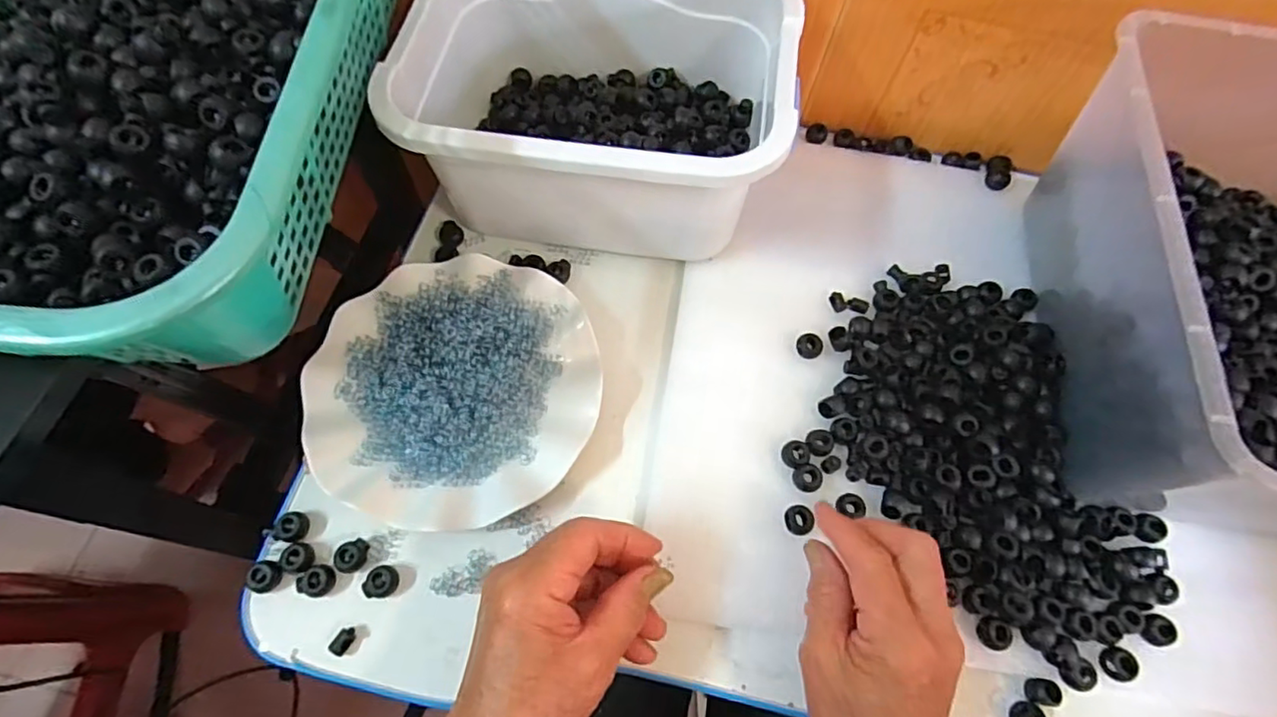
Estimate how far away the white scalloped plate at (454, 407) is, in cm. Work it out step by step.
Edges: (301, 391), (602, 391)
Real size: about 19.4 cm
Size in the image = 602 - 301 = 301 px
Focal length: about 600 px
Depth = focal length * real size / size in the image = 600 * 19.4 / 301 = 38.7 cm
